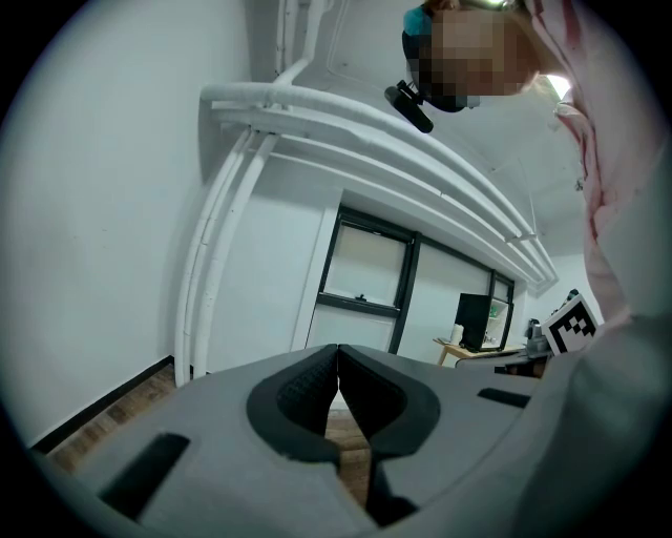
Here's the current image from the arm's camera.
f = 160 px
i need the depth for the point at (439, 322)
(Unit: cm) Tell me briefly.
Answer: Measured from the camera, the point at (439, 322) is 168.4cm away.
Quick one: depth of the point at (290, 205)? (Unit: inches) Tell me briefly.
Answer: From the lens, the point at (290, 205) is about 43.9in away.
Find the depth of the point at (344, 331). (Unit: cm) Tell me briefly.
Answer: The point at (344, 331) appears at a camera distance of 147.0cm.
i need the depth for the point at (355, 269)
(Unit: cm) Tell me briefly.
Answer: The point at (355, 269) lies at roughly 154.0cm from the camera.
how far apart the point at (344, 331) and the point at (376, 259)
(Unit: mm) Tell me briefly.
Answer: Straight-line distance, the point at (344, 331) to the point at (376, 259): 783mm.
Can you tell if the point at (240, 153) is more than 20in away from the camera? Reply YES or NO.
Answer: YES
